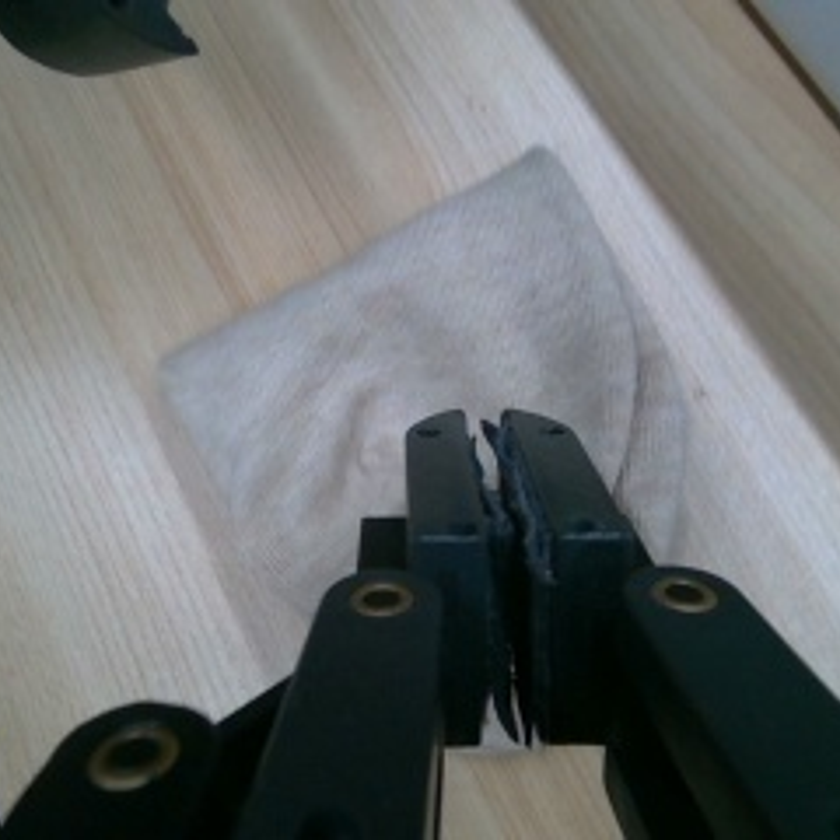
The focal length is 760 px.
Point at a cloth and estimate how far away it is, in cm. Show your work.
Position in the image: (477, 316)
Edge pixels: (218, 544), (653, 326)
Span in the image = √((653 - 218)² + (544 - 326)²) = 487 px
Real span ≈ 10.0 cm
Depth = focal length × real span / span in the image = 760 × 10.0 / 487 = 15.6 cm
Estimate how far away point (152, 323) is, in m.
0.163
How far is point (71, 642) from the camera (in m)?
0.149
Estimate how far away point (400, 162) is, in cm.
17.1
